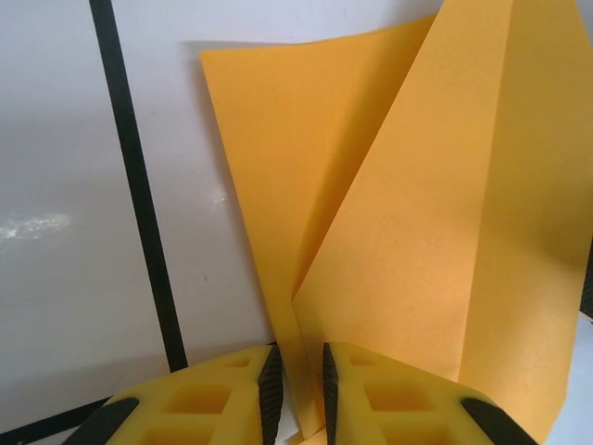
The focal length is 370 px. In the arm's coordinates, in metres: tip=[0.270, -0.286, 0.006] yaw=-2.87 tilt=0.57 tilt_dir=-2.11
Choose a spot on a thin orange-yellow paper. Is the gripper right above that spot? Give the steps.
Thin orange-yellow paper: at (301, 110)
Going straight down, the gripper lands at: (300, 358)
Gap right in the image ≈ 0.000 m
Gap up in the image ≈ 0.061 m
Image right, in the arm's axes = (cos(yaw), sin(yaw)) = (cos(-2.87), sin(-2.87)) = (-0.963, -0.268)
Image up, in the arm's axes = (-sin(yaw), cos(yaw)) = (0.268, -0.963)
Move = gap right × image right + gap up × image up = 0.000 × (-0.963, -0.268) + 0.061 × (0.268, -0.963) = (0.016, -0.059) m
Goal = tip + move = (0.270, -0.286) + (0.016, -0.059) = (0.286, -0.345) m
Distance to move = √(0.016² + (-0.059)²) = 0.061 m
Lined up (within 0.02 m)? 0.061 ≥ 0.02, so no
